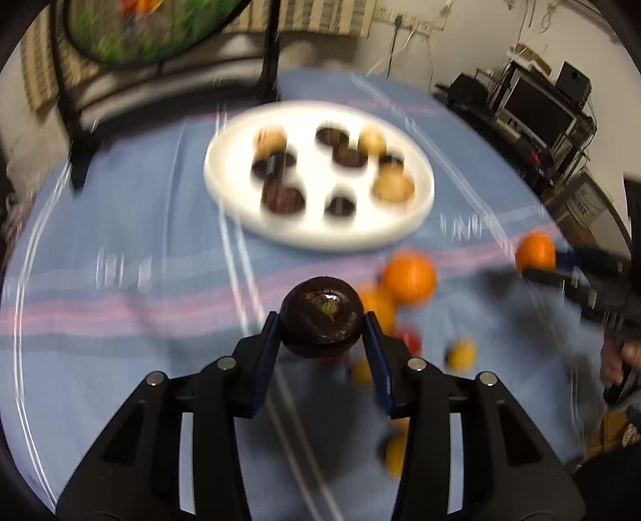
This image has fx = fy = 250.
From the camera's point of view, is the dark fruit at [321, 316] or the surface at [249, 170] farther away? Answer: the surface at [249, 170]
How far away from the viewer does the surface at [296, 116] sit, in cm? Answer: roughly 30.9cm
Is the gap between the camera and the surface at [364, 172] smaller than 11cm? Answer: nope
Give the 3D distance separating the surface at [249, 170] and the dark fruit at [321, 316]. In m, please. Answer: roughly 0.208m
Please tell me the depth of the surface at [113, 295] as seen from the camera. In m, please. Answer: roughly 0.150m
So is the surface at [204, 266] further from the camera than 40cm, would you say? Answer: nope
